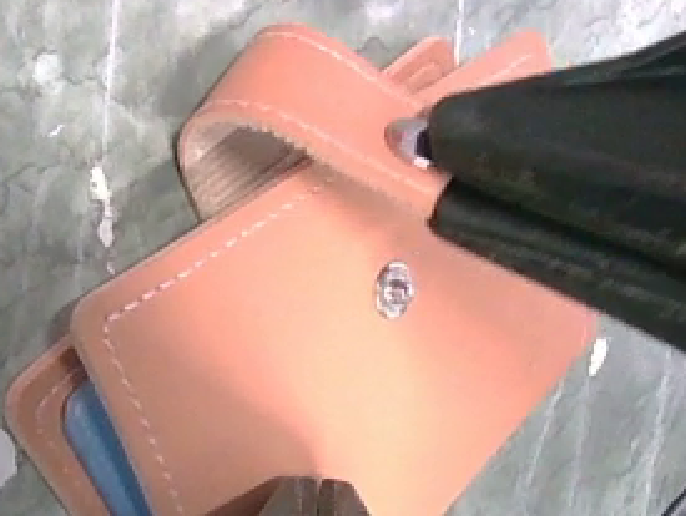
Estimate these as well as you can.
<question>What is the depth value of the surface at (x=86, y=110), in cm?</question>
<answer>Approx. 13.0 cm.</answer>
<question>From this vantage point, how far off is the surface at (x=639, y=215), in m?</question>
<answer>Approx. 0.115 m.</answer>
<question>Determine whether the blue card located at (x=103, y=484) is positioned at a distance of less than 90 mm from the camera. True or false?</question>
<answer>False.</answer>
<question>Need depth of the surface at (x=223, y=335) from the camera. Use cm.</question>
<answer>Approx. 13.0 cm.</answer>
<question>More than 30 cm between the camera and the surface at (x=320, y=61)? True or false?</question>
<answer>False.</answer>
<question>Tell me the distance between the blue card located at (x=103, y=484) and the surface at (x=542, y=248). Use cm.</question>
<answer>Approx. 6.7 cm.</answer>
